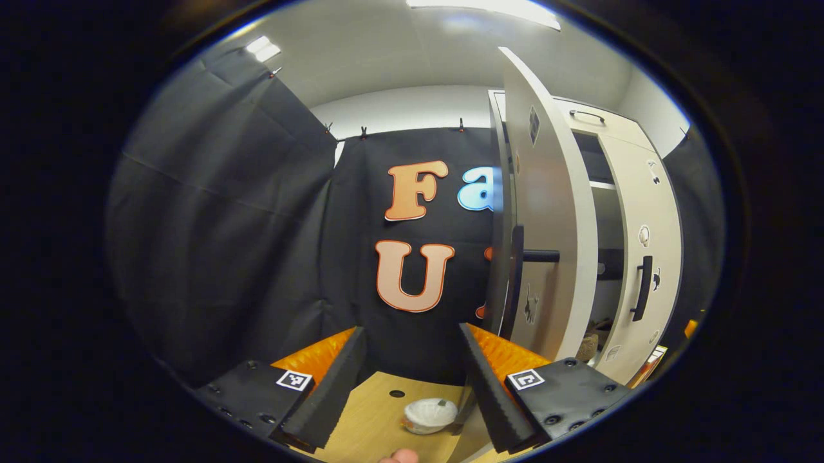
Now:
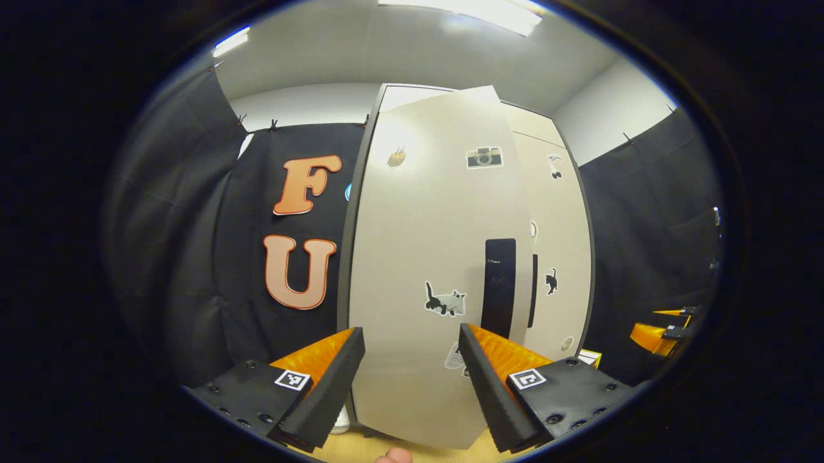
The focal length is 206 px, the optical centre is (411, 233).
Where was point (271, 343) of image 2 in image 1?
[373, 345]
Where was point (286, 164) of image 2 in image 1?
[390, 171]
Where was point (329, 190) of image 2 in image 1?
[440, 195]
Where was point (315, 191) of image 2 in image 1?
[427, 197]
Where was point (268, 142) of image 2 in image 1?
[363, 149]
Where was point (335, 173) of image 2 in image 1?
[443, 178]
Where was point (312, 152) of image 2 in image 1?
[414, 158]
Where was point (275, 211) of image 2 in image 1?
[387, 217]
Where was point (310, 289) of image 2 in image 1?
[425, 293]
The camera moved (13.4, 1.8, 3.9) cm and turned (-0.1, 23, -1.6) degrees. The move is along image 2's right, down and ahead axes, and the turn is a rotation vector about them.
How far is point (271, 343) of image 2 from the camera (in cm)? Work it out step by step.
Same point in image 1: (373, 345)
Lens distortion: too large to triangulate
Depth by eye ≈ 66.5 cm
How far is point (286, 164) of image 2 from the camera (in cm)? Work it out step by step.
Same point in image 1: (390, 171)
Lens distortion: too large to triangulate
Depth by eye ≈ 78.5 cm
